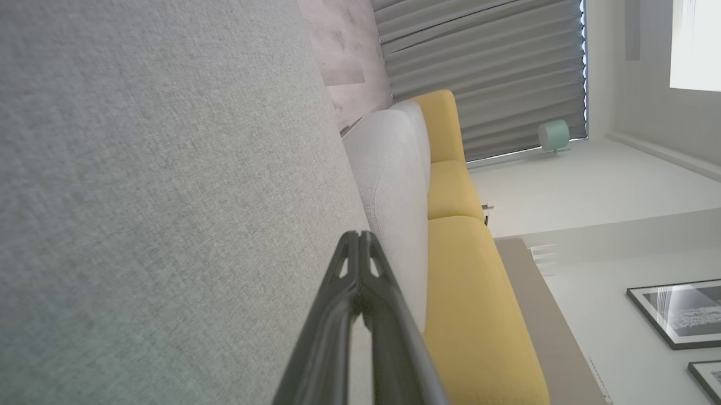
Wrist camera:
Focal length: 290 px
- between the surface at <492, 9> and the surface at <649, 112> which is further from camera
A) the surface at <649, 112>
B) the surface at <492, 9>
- B)
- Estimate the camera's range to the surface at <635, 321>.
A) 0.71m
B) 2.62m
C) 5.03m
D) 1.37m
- D)
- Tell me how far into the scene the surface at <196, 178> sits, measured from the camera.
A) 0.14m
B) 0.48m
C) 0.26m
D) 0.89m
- A)
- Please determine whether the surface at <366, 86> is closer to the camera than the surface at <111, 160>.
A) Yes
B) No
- B)
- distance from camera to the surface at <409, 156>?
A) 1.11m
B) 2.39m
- A)
